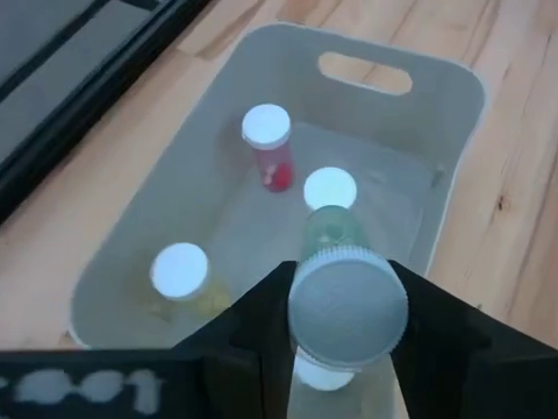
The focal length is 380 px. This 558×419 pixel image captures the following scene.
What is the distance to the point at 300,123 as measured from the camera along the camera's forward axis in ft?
0.946

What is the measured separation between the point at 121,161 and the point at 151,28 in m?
0.137

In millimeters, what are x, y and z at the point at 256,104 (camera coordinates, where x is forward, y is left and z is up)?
(252, 14, 70)

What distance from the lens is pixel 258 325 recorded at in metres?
0.068

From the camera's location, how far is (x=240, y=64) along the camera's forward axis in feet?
0.740

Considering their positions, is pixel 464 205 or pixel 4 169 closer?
pixel 464 205

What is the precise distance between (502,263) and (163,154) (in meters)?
0.208

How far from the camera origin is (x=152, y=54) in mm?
348

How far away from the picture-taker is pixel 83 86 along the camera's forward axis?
0.325m

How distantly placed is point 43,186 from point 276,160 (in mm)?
191

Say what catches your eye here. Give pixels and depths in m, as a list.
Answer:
- basket (155, 199): 0.194 m
- white cap (329, 190): 0.186 m

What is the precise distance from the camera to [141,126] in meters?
0.314

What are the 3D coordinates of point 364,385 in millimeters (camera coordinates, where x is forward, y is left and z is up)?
(203, -47, -98)

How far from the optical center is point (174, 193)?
20.6 centimetres

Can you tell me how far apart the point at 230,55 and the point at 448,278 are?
18.5 cm

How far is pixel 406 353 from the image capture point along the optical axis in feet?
0.268

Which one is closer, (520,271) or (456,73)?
(456,73)

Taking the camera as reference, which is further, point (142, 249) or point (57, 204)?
point (57, 204)
